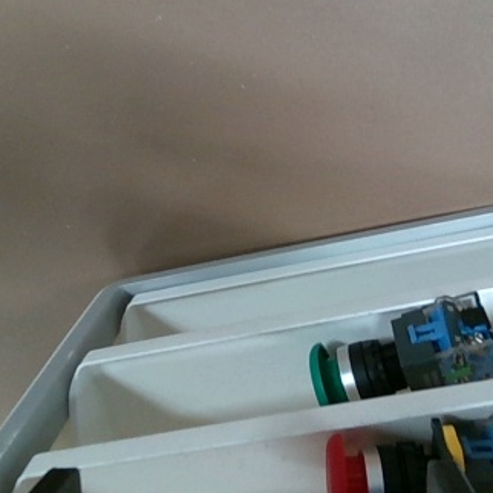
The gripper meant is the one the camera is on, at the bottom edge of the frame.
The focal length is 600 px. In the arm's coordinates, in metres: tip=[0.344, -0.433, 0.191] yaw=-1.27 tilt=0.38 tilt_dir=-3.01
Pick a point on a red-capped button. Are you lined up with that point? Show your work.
Red-capped button: pixel (403, 489)
Where the gripper would land: (298, 211)
Offset right in the picture ~ 0.043 m
Offset up in the picture ~ -0.020 m
Picture right, in the arm's axes = (cos(yaw), sin(yaw)) = (cos(-1.27), sin(-1.27)) = (0.296, -0.955)
Picture up, in the arm's axes = (-sin(yaw), cos(yaw)) = (0.955, 0.296)
Move = offset right * picture right + offset up * picture up = 0.043 * (0.296, -0.955) + (-0.020) * (0.955, 0.296) = (-0.006, -0.047) m
Goal = tip + move = (0.344, -0.433) + (-0.006, -0.047) = (0.338, -0.480) m
Length of the move = sqrt((-0.006)**2 + (-0.047)**2) = 0.047 m
Lined up (within 0.02 m)? 0.047 >= 0.02, so no
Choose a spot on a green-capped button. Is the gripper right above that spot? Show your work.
Green-capped button: pixel (406, 355)
Where the gripper would land: (298, 211)
Offset right in the picture ~ 0.050 m
Offset up in the picture ~ -0.014 m
Picture right, in the arm's axes = (cos(yaw), sin(yaw)) = (cos(-1.27), sin(-1.27)) = (0.296, -0.955)
Picture up, in the arm's axes = (-sin(yaw), cos(yaw)) = (0.955, 0.296)
Move = offset right * picture right + offset up * picture up = 0.050 * (0.296, -0.955) + (-0.014) * (0.955, 0.296) = (0.001, -0.052) m
Goal = tip + move = (0.344, -0.433) + (0.001, -0.052) = (0.345, -0.485) m
Length of the move = sqrt(0.001**2 + (-0.052)**2) = 0.052 m
Lined up (within 0.02 m)? 0.052 >= 0.02, so no
